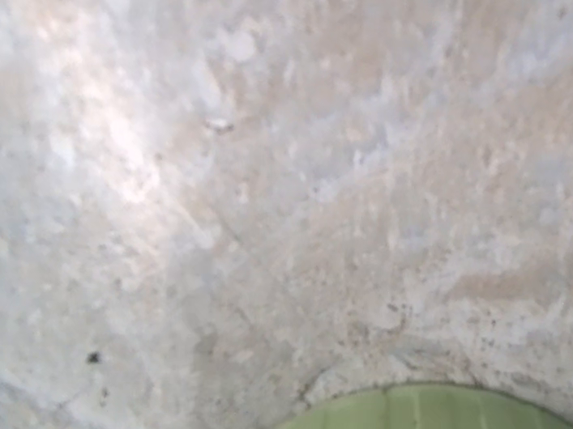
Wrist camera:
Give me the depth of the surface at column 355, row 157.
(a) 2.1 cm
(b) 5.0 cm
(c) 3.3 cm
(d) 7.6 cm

d

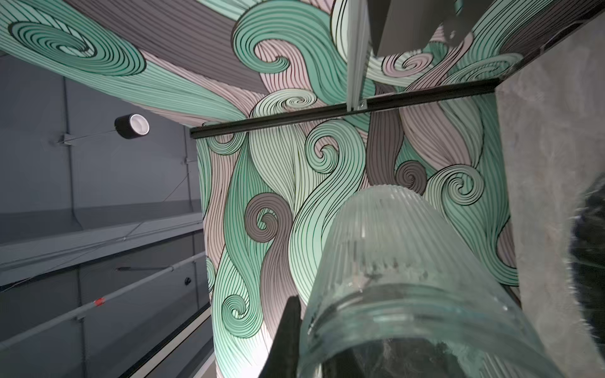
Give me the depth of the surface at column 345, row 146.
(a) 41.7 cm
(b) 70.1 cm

b

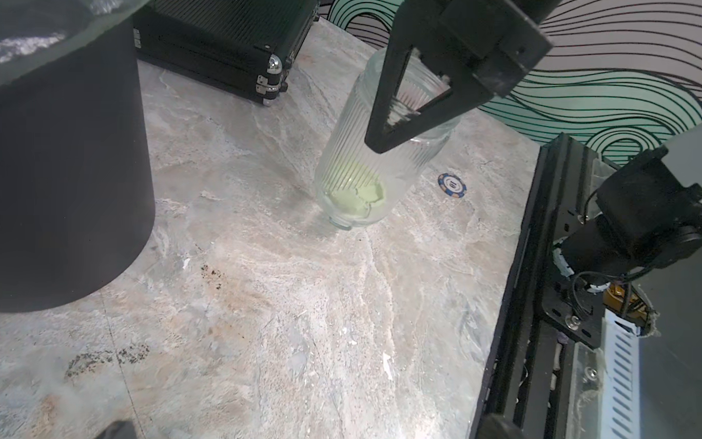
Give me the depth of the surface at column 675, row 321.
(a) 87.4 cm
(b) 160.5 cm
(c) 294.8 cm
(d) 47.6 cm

d

